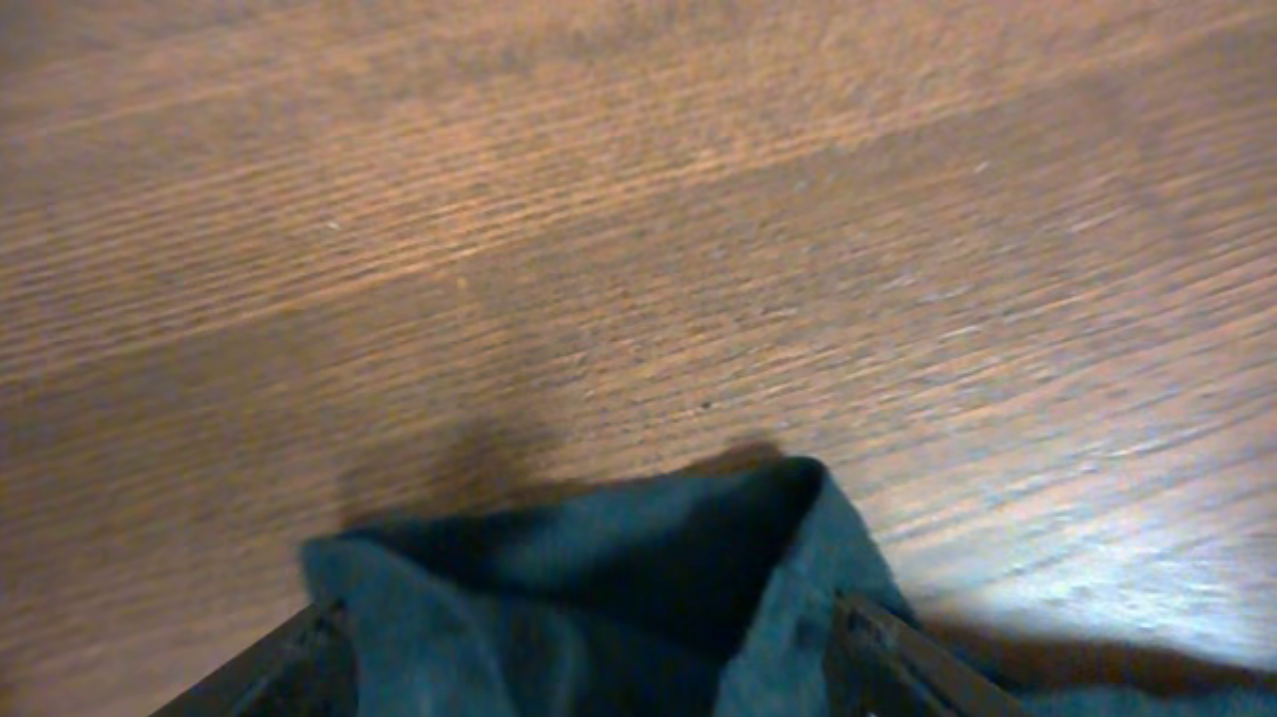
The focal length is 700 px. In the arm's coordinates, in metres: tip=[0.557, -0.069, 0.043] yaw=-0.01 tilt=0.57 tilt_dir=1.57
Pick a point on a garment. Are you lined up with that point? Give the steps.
Garment: at (590, 630)
Going straight down, the gripper lands at: (592, 575)
Gap right in the picture ≈ 0.000 m
Gap up in the picture ≈ -0.012 m
Picture right, in the arm's axes = (cos(yaw), sin(yaw)) = (cos(-0.01), sin(-0.01)) = (1.000, -0.010)
Picture up, in the arm's axes = (-sin(yaw), cos(yaw)) = (0.010, 1.000)
Move = gap right × picture right + gap up × picture up = 0.000 × (1.000, -0.010) + (-0.012) × (0.010, 1.000) = (0.000, -0.012) m
Target = tip + move = (0.557, -0.069) + (0.000, -0.012) = (0.557, -0.081) m
Distance to move = √(0.000² + (-0.012)²) = 0.012 m
Lined up (within 0.02 m)? 0.012 < 0.02, so yes
